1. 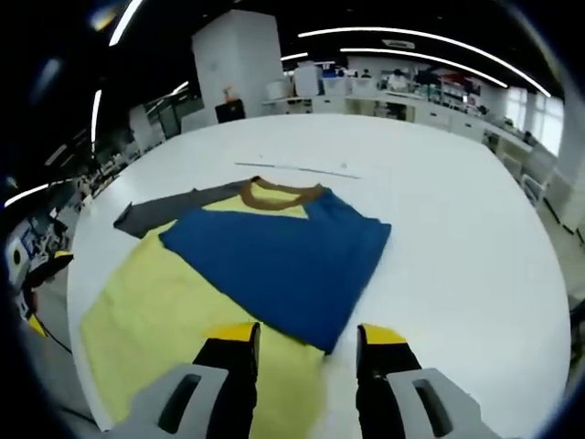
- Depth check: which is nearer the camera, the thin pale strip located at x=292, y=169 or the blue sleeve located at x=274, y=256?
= blue sleeve
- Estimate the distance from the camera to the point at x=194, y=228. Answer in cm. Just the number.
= 24.8
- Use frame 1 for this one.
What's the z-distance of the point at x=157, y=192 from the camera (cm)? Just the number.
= 39.8
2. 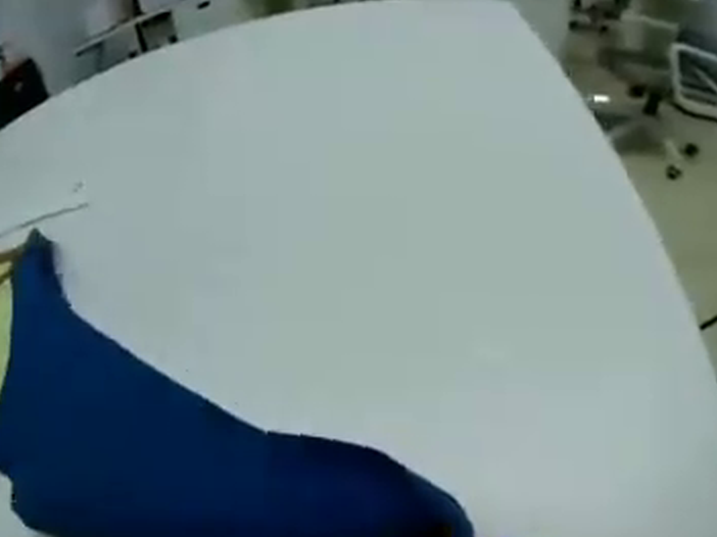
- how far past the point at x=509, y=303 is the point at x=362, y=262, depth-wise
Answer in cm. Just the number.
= 3.4
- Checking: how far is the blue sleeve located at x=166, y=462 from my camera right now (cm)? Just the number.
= 15.2
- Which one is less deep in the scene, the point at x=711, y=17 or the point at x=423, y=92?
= point at x=423, y=92
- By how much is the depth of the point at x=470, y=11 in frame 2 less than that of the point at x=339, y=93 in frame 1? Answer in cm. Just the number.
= 114.3
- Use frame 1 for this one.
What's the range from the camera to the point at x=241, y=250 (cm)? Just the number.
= 20.6
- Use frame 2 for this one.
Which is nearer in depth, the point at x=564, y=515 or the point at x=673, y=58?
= point at x=564, y=515
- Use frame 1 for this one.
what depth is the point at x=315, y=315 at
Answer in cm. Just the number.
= 14.1
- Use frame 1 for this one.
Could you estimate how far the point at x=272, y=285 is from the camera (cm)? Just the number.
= 16.8
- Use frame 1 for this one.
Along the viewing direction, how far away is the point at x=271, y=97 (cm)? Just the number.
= 206.0
